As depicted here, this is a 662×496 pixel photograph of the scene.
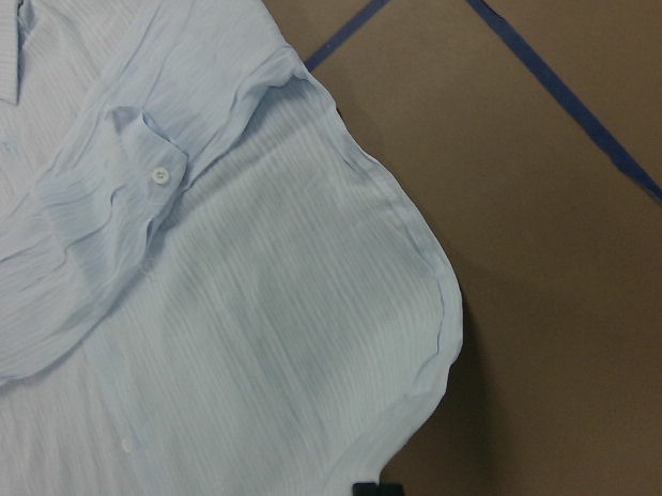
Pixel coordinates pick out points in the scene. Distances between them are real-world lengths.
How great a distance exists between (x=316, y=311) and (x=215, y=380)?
0.308 ft

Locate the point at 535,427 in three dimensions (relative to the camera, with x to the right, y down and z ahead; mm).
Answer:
(120, 105, 290)

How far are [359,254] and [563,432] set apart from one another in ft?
0.528

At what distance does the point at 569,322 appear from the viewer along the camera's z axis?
28.8cm

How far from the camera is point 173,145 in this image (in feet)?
1.291

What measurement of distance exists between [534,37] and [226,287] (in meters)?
0.269

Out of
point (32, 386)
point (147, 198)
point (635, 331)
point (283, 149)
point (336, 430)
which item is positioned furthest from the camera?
point (32, 386)

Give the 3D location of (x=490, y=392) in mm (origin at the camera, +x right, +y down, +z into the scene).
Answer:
(97, 88, 300)

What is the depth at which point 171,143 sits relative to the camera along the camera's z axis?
39.6cm

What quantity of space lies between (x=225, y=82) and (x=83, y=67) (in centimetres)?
15.6

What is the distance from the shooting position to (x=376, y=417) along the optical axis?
12.64 inches

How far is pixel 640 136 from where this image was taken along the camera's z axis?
0.283 m

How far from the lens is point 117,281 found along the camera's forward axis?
403 mm

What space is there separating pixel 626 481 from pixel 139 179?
39.4cm

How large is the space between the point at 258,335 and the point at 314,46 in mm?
215

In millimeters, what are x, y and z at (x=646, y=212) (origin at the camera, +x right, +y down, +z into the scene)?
(179, -20, 279)

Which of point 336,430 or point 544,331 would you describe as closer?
point 544,331

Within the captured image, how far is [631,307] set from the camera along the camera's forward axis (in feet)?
0.909

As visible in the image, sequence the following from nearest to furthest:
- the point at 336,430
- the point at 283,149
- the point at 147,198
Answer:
the point at 336,430
the point at 283,149
the point at 147,198

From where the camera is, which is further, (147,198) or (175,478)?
(147,198)

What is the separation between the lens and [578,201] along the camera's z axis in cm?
29.2

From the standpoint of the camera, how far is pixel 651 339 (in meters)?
0.272

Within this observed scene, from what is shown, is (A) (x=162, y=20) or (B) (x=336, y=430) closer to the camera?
(B) (x=336, y=430)
